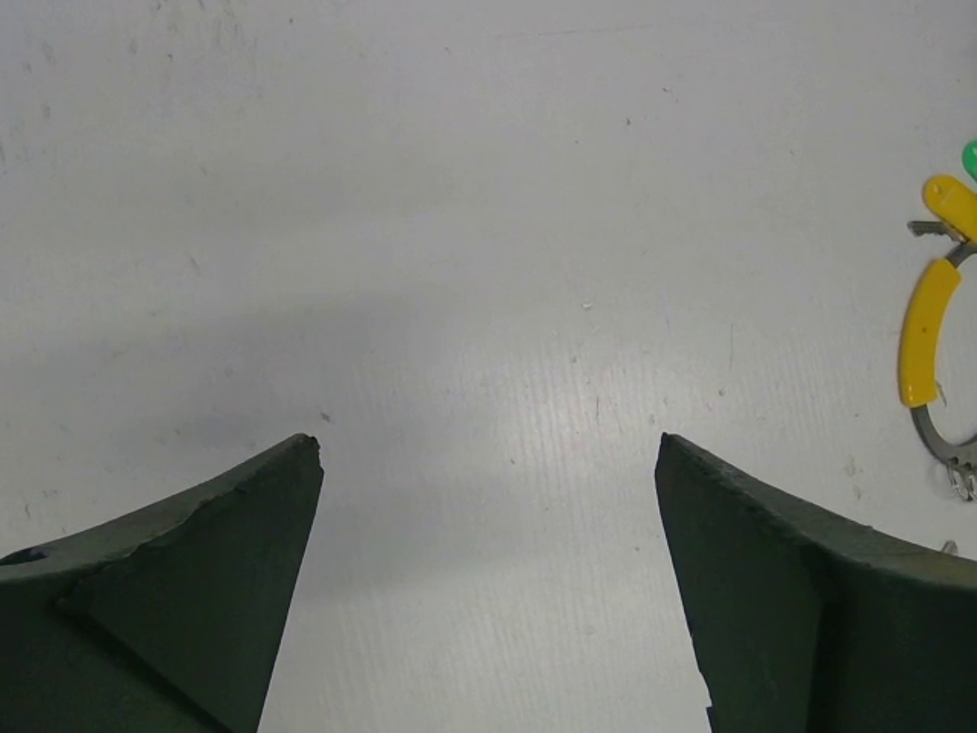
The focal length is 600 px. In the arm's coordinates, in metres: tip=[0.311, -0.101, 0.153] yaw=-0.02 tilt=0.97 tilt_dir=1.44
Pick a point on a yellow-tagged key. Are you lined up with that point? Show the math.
Yellow-tagged key: pixel (948, 197)
Going straight down, the gripper lands at: (449, 434)
Gap right in the picture ≈ 0.270 m
Gap up in the picture ≈ 0.128 m
Picture right, in the arm's axes = (cos(yaw), sin(yaw)) = (cos(-0.02), sin(-0.02)) = (1.000, -0.020)
Picture up, in the arm's axes = (-sin(yaw), cos(yaw)) = (0.020, 1.000)
Move = gap right × picture right + gap up × picture up = 0.270 × (1.000, -0.020) + 0.128 × (0.020, 1.000) = (0.273, 0.123) m
Target = tip + move = (0.311, -0.101) + (0.273, 0.123) = (0.584, 0.022) m
Length of the move = √(0.273² + 0.123²) = 0.299 m
Lined up (within 0.02 m)? 0.299 ≥ 0.02, so no
